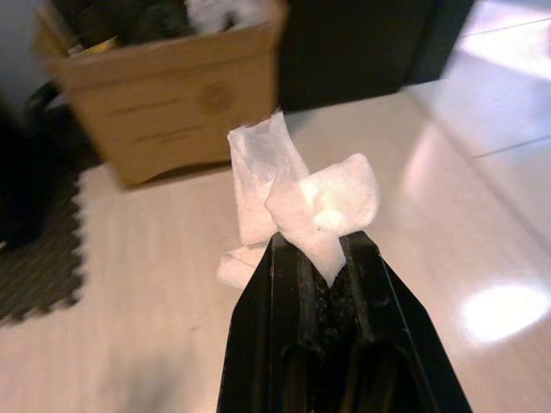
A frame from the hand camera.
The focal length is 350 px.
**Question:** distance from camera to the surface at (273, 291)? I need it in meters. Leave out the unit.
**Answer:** 0.066

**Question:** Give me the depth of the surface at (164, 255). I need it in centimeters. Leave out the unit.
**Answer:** 84.3

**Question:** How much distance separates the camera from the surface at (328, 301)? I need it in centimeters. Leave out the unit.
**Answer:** 6.7

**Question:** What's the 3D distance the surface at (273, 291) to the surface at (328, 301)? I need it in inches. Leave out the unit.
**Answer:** 0.4

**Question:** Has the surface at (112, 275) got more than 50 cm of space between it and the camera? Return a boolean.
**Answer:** True

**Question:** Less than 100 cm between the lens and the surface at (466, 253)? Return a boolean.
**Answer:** True

